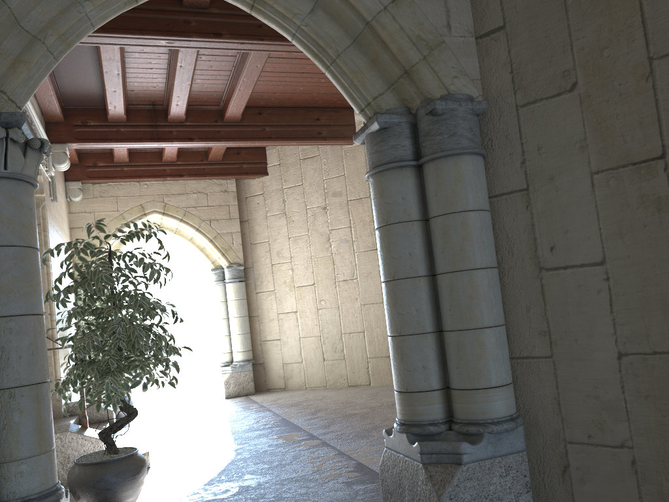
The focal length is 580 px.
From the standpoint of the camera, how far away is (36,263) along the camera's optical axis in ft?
6.58

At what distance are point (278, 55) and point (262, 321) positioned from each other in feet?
12.5

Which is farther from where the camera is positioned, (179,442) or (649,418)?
(179,442)

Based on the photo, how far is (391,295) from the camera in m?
2.42

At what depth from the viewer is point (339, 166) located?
749 centimetres

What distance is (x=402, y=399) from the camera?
7.87 feet

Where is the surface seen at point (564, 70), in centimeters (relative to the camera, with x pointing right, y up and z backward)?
(89, 80, -223)

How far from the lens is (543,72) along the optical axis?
2285 millimetres

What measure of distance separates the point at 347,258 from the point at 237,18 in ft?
12.4

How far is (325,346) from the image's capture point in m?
7.56

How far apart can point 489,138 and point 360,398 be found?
433cm

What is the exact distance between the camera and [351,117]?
6804 millimetres

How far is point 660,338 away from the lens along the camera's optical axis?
6.67ft

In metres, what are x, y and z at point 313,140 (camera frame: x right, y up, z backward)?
(-0.24, 1.58, -6.62)

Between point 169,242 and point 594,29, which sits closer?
point 594,29

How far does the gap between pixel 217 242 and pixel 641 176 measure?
6318 millimetres

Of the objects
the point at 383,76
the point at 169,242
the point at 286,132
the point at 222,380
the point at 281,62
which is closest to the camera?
the point at 383,76

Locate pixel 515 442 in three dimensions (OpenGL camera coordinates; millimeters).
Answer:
(706, -639, -2252)

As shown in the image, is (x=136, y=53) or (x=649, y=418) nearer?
(x=649, y=418)

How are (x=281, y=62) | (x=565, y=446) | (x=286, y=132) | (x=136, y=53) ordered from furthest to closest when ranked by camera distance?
1. (x=286, y=132)
2. (x=281, y=62)
3. (x=136, y=53)
4. (x=565, y=446)

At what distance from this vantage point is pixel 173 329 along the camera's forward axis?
30.5ft

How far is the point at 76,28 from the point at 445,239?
1.58 meters

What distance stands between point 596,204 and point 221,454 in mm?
3237
